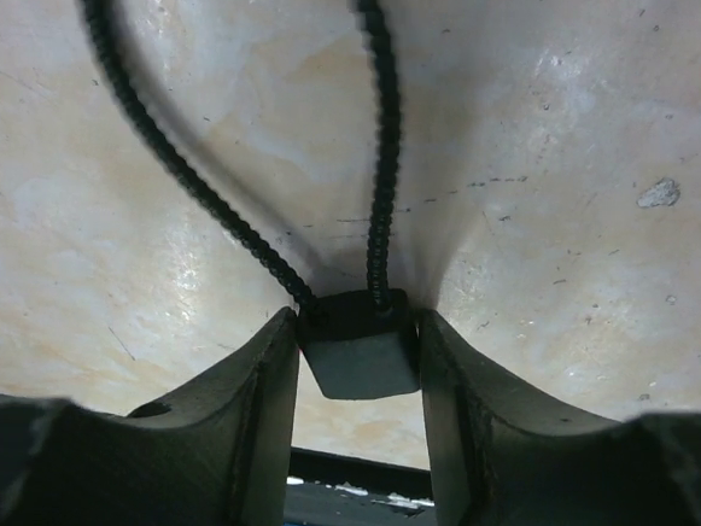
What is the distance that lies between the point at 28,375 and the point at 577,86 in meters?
0.23

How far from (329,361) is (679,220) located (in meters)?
0.10

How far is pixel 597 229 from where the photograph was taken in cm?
12.0

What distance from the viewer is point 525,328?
14.8cm

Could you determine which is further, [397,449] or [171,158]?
[397,449]

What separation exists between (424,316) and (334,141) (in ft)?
0.19

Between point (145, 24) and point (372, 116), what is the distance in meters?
0.05

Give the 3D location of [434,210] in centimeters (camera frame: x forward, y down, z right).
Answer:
(12.1, -1.4, 2.2)

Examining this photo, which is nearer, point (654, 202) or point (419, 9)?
point (419, 9)

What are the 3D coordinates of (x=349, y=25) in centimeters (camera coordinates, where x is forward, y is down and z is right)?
(9.4, -4.8, 0.0)

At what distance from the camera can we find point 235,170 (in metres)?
0.12

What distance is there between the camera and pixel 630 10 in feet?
0.28

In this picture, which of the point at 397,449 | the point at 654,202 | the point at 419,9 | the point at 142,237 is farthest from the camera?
the point at 397,449

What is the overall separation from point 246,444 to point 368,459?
0.16 m

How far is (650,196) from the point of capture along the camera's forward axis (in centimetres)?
11.1

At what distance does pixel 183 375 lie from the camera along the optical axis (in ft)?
0.62

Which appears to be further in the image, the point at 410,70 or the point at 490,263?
the point at 490,263

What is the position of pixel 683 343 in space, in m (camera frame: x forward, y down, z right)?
(0.144, 0.025, 0.104)

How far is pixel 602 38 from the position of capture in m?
0.09

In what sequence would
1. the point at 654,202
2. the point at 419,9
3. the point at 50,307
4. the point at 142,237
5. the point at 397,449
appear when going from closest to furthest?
the point at 419,9
the point at 654,202
the point at 142,237
the point at 50,307
the point at 397,449

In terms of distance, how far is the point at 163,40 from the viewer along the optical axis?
0.10 metres

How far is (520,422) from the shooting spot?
64 mm

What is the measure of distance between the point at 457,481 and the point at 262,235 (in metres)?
0.08
